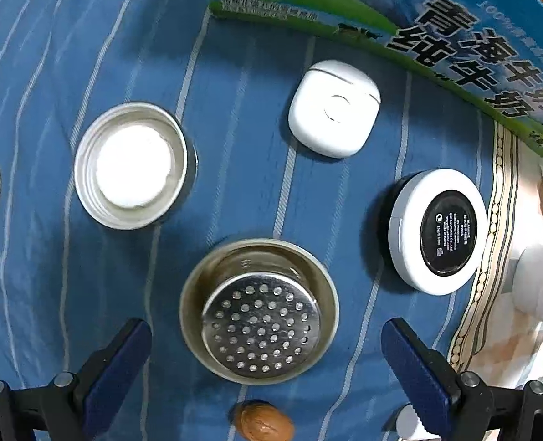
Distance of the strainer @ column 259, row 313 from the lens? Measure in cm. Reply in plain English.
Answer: Relative to the camera, the strainer @ column 259, row 313 sits at a depth of 11.0 centimetres.
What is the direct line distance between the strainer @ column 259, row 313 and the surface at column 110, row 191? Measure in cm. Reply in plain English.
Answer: Measured point to point, the strainer @ column 259, row 313 and the surface at column 110, row 191 are 9.9 centimetres apart.
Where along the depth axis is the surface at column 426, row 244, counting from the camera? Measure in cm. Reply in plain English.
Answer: The estimated depth of the surface at column 426, row 244 from the camera is 13.7 centimetres.
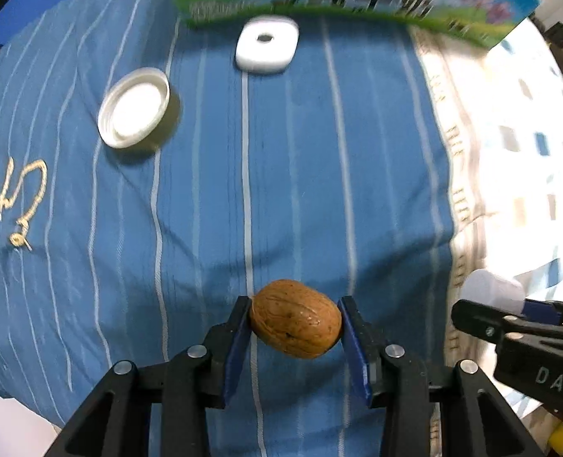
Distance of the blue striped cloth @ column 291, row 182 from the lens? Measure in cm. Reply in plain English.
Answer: Relative to the camera, the blue striped cloth @ column 291, row 182 sits at a depth of 14.0 centimetres.
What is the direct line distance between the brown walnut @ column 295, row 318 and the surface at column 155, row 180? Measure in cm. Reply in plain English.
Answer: Measured point to point, the brown walnut @ column 295, row 318 and the surface at column 155, row 180 are 11.6 centimetres apart.
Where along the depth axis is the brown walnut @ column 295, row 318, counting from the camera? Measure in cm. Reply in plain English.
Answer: The estimated depth of the brown walnut @ column 295, row 318 from the camera is 8.9 centimetres.
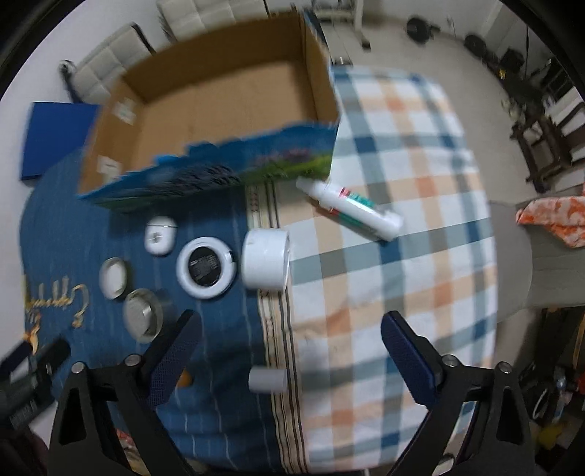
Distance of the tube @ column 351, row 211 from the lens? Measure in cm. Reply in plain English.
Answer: Relative to the camera, the tube @ column 351, row 211 sits at a depth of 23.8 centimetres.
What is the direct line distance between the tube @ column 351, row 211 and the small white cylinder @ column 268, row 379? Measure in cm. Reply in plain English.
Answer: Measured point to point, the tube @ column 351, row 211 and the small white cylinder @ column 268, row 379 are 21.1 centimetres apart.
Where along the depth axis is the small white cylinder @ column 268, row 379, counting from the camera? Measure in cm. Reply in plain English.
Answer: The estimated depth of the small white cylinder @ column 268, row 379 from the camera is 22.5 centimetres.
